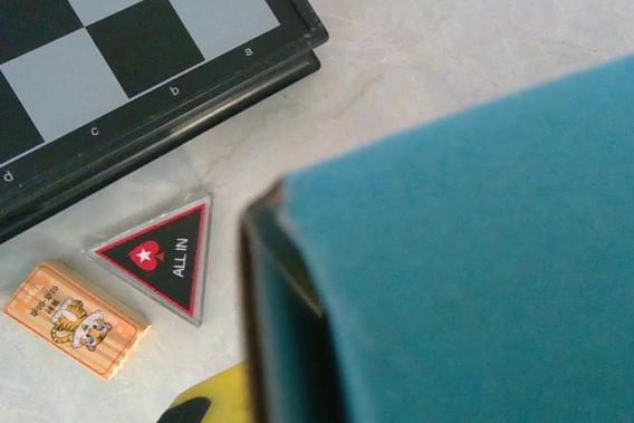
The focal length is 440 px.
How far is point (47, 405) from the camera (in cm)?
21.3
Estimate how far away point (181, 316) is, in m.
0.223
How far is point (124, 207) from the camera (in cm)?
23.2
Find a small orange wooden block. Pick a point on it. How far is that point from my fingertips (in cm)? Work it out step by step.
Where the fingertips would meet: at (354, 348), depth ≈ 9.3 cm
Small orange wooden block: at (56, 304), depth ≈ 20.7 cm
Ahead = object depth - fingertip depth = 20.7 - 9.3 = 11.4 cm
Right of the fingertips ≈ -14.1 cm
Down from the fingertips ≈ 2.3 cm
Total distance = √(ahead² + right² + down²) = √(11.4² + (-14.1)² + 2.3²) = 18.3 cm
